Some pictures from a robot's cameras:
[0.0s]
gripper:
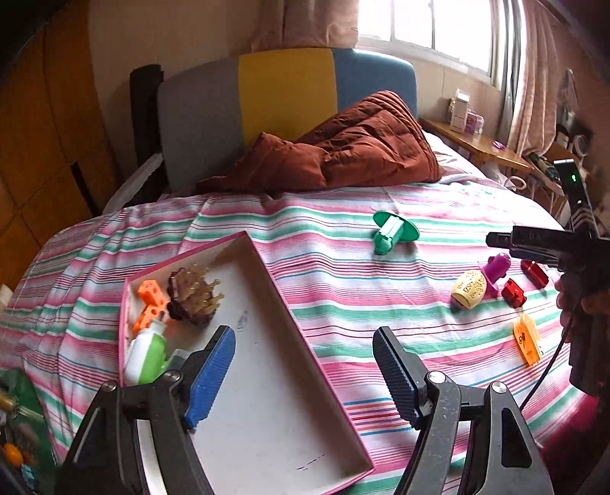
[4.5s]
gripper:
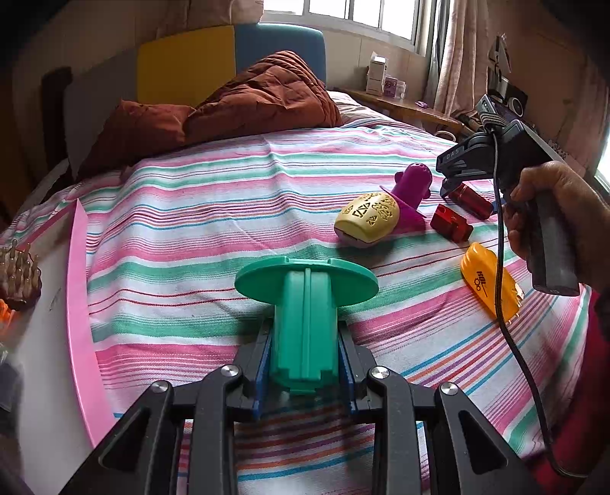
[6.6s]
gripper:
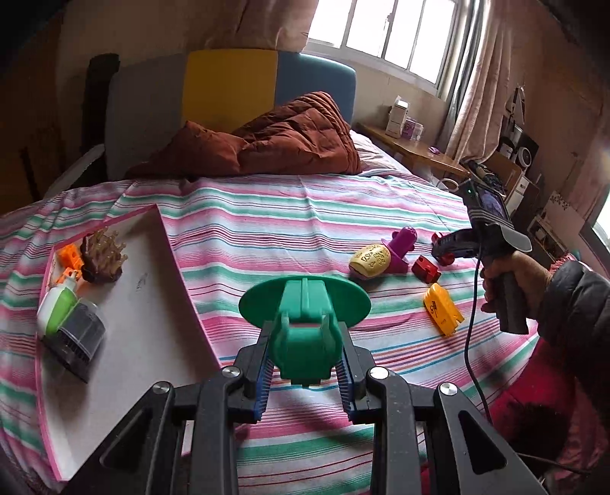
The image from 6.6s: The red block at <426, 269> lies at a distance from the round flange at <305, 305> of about 0.283 m.
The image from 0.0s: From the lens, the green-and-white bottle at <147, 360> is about 0.163 m away.
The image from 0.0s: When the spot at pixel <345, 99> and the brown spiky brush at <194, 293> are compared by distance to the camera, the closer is the brown spiky brush at <194, 293>.
